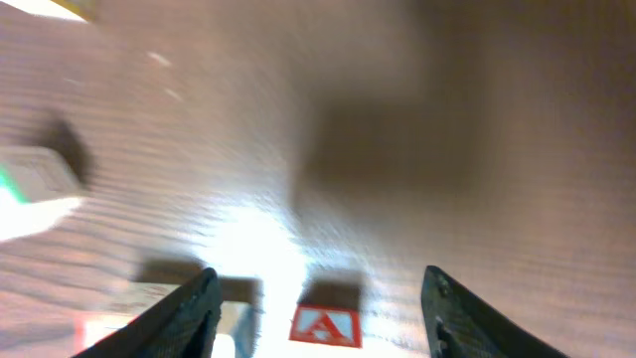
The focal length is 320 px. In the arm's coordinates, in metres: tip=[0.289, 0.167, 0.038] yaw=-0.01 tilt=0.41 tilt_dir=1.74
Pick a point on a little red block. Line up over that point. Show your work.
Little red block: at (323, 324)
Going straight down, the gripper lands at: (323, 251)
Error right in the image ≈ 0.000 m
Error up in the image ≈ -0.028 m
Image right, in the arm's axes = (cos(yaw), sin(yaw)) = (cos(-0.01), sin(-0.01)) = (1.000, -0.010)
Image up, in the arm's axes = (-sin(yaw), cos(yaw)) = (0.010, 1.000)
Move = error right · image right + error up · image up = 0.000 · (1.000, -0.010) + (-0.028) · (0.010, 1.000) = (0.000, -0.028) m
Goal = tip + move = (0.289, 0.167) + (0.000, -0.028) = (0.289, 0.139) m
Length of the move = √(0.000² + (-0.028)²) = 0.028 m
Lined up to begin with (within 0.02 m)? 0.028 ≥ 0.02, so no
